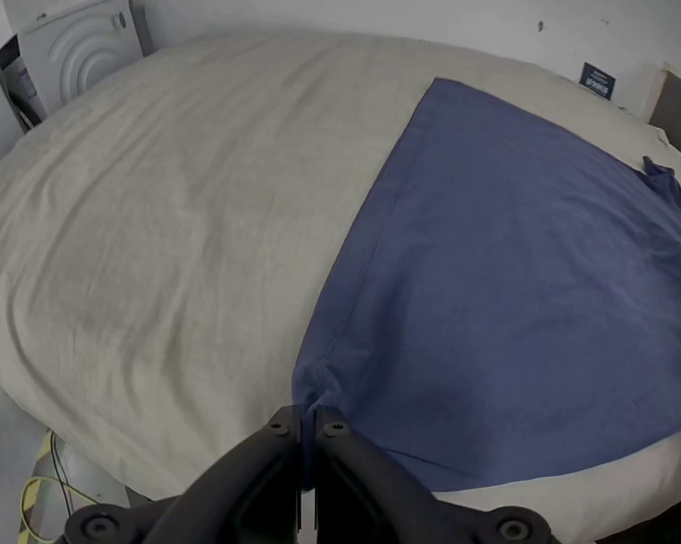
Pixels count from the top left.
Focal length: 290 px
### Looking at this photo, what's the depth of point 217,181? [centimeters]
23.0 centimetres.

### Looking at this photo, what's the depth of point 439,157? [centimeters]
25.6 centimetres.

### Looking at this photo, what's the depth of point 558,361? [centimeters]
14.3 centimetres.

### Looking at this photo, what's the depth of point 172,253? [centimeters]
18.2 centimetres.

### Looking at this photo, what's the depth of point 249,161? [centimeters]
24.7 centimetres.

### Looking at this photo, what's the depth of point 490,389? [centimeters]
13.4 centimetres.

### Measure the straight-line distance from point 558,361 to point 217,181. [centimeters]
28.5 centimetres.

